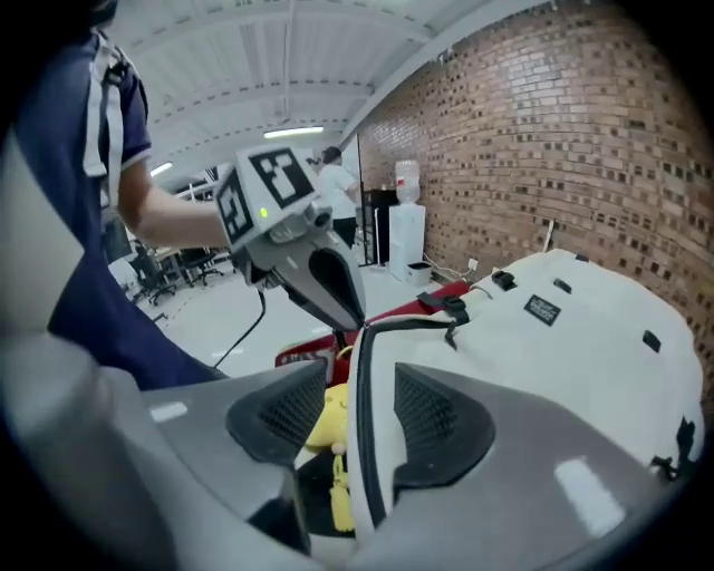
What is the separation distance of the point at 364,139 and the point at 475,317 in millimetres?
3497

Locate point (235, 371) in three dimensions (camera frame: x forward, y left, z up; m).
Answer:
(1.042, 0.979, -0.722)

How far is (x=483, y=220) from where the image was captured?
44.73 inches

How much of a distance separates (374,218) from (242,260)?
1.944 m

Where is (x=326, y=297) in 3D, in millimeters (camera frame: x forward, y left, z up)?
(151, 32, -16)

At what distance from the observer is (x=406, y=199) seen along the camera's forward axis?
161.8 cm

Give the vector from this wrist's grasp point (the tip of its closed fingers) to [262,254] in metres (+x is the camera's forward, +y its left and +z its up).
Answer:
(0.022, 0.075, 0.074)

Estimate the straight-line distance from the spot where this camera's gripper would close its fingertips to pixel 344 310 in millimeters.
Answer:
57

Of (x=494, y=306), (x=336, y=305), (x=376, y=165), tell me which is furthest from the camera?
(x=376, y=165)

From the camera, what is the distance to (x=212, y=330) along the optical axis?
4.677ft

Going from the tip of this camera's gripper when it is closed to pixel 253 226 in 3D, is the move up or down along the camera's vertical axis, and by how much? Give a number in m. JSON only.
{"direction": "up", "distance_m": 0.090}

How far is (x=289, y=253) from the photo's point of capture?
0.465 feet

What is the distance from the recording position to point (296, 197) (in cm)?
12.5

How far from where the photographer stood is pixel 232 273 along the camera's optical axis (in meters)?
2.717

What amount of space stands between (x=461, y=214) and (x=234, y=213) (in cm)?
167.2

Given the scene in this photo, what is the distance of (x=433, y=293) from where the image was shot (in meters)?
0.335

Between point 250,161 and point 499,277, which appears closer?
point 250,161

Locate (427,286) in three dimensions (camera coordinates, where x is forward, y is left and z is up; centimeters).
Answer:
(185.9, -77.1, -7.0)

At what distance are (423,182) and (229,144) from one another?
4.321 metres

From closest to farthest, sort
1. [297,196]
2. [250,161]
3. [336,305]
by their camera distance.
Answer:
1. [250,161]
2. [297,196]
3. [336,305]

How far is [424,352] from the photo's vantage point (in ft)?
0.571

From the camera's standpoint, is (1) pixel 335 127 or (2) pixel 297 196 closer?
(2) pixel 297 196

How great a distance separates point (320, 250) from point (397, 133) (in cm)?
247.8

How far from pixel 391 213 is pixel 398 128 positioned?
1200 mm

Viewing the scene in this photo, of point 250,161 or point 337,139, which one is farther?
point 337,139

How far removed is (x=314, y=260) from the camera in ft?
0.529

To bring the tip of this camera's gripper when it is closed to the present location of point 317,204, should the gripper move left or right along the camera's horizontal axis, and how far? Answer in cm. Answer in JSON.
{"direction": "left", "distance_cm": 3.2}
